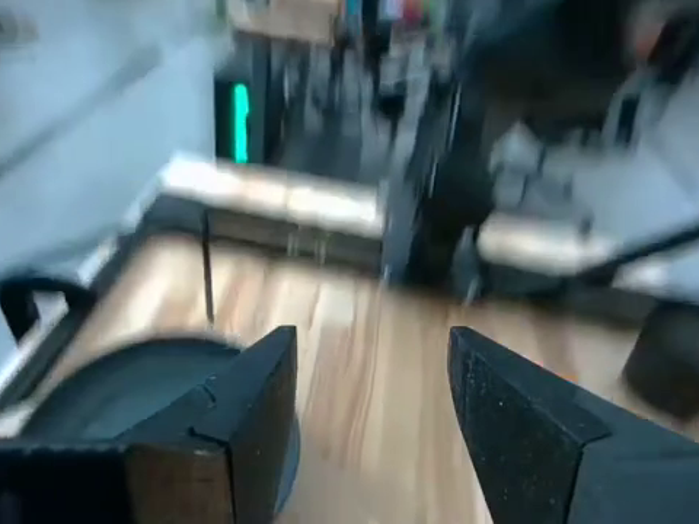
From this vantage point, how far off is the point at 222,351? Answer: 39.7 cm
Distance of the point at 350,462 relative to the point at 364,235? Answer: 31.5 cm
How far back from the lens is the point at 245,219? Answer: 63.5 cm
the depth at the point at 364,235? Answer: 64.8 cm
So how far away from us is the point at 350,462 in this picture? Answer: 42.0 cm
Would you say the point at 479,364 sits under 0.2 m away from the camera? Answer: yes
